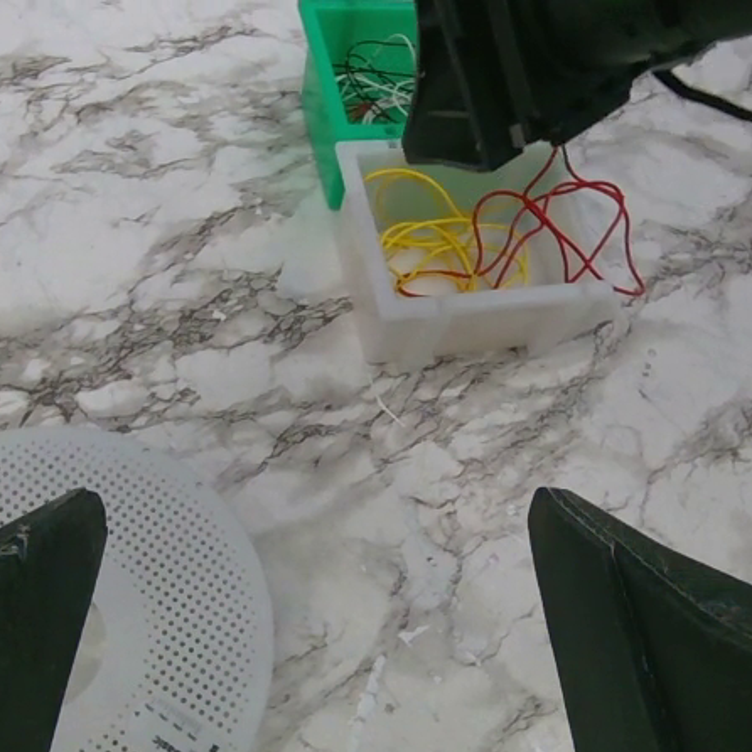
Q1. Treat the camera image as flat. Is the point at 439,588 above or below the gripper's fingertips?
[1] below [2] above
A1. 1

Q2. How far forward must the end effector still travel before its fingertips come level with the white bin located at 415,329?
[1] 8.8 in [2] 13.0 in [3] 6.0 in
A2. 1

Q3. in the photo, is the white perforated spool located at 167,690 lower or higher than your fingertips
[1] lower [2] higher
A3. 1

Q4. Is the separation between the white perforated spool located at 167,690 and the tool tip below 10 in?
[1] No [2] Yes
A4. 2

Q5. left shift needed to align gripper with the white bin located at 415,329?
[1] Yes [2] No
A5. 2

